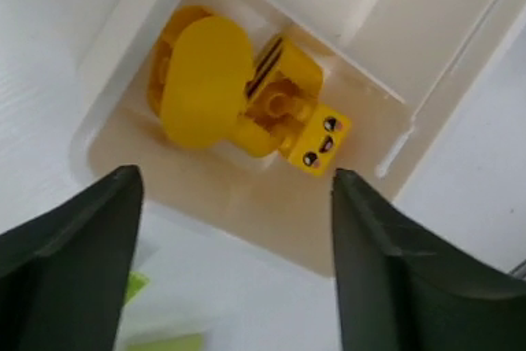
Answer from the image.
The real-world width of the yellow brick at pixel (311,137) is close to 2.1 centimetres.
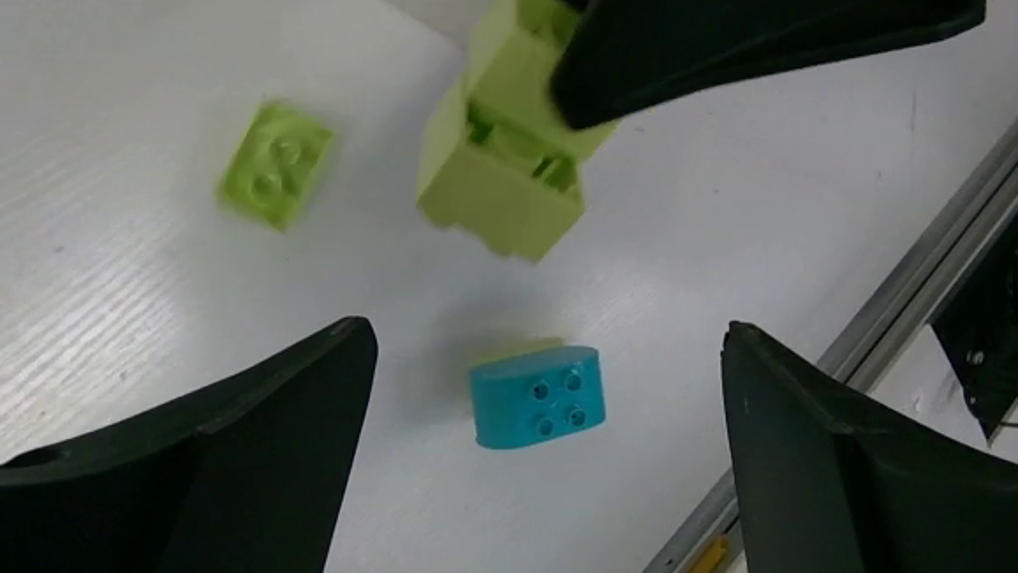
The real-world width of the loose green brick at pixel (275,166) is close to 3.3 centimetres.
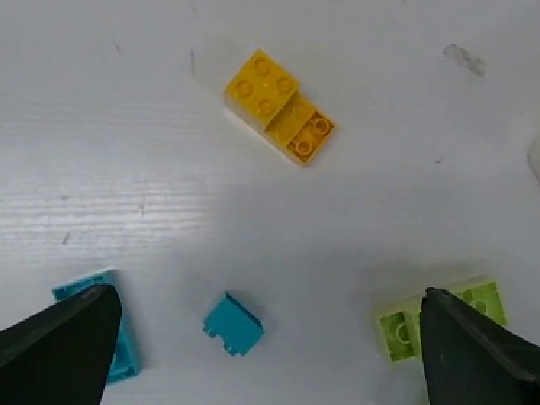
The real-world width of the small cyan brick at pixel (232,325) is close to 3.2 centimetres.
